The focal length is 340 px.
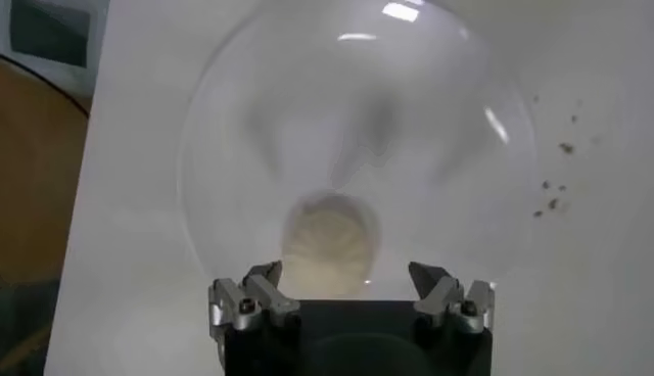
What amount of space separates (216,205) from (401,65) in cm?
20.7

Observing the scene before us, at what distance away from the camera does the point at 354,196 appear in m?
0.31

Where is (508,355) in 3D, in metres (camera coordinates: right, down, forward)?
(0.175, 0.161, 0.331)

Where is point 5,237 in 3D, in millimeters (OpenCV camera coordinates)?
(-1027, 144, 1063)

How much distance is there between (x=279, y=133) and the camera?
0.30 metres

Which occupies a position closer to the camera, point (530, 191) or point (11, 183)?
point (530, 191)

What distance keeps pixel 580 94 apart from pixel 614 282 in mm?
188

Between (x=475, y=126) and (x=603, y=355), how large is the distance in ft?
0.87

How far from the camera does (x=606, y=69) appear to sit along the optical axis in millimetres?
322

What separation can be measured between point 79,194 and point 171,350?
16.4cm

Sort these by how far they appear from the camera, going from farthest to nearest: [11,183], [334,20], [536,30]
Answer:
1. [11,183]
2. [536,30]
3. [334,20]

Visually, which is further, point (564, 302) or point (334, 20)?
point (564, 302)

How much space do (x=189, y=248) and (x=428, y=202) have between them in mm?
222

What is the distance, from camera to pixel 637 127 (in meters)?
0.33

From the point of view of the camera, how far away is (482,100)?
0.31m

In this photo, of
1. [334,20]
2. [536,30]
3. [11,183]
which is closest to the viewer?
[334,20]

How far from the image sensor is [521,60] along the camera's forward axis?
316 millimetres

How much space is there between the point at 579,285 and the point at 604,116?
0.545ft

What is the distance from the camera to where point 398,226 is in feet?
1.04

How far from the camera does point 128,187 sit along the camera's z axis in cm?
30.1

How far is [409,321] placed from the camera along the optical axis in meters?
0.15

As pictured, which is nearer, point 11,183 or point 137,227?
point 137,227

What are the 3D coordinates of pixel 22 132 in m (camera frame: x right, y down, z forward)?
(-0.960, -0.186, 1.048)
